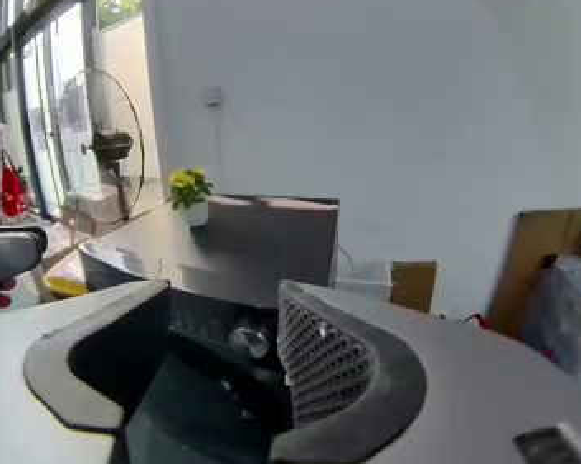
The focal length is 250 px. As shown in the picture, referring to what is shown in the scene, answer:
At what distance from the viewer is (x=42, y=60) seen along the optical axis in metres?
1.32

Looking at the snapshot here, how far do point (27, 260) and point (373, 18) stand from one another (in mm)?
1128

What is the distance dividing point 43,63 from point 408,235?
3.42m

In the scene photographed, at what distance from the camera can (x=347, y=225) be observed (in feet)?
3.69

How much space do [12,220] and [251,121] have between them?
3252mm

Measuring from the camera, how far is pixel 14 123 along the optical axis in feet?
5.84

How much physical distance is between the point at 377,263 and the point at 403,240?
155 millimetres

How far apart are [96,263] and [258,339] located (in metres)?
0.41

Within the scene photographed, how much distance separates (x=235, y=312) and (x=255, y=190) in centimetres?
81.3

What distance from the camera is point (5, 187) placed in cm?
169.6

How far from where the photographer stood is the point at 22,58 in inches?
53.14

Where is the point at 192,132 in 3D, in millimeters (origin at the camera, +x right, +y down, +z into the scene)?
(-464, -471, 1072)

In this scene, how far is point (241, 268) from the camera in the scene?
47.9 cm

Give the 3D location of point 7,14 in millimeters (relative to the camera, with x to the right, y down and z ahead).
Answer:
(-3679, -2753, 1055)

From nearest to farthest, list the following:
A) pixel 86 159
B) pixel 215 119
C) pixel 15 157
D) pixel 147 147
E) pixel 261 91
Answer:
pixel 261 91 < pixel 215 119 < pixel 147 147 < pixel 86 159 < pixel 15 157

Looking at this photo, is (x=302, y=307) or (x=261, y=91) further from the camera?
(x=261, y=91)

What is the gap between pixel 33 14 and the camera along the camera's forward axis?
102.1 centimetres

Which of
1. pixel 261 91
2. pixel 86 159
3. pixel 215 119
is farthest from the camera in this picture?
pixel 86 159

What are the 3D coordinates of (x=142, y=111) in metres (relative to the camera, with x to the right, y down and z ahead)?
(-1.005, -0.813, 1.378)

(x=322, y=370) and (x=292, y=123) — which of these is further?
(x=292, y=123)

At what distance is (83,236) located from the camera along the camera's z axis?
122.9cm

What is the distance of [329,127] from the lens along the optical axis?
95.6 cm

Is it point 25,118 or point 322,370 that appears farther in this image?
point 25,118
